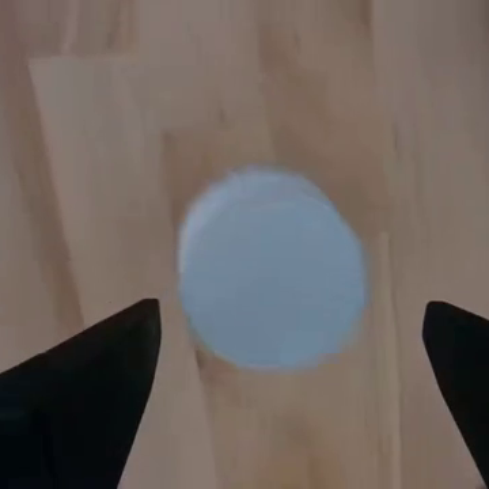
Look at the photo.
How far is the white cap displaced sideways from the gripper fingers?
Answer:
0.009 meters left
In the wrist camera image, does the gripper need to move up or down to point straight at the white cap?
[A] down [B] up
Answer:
[B]
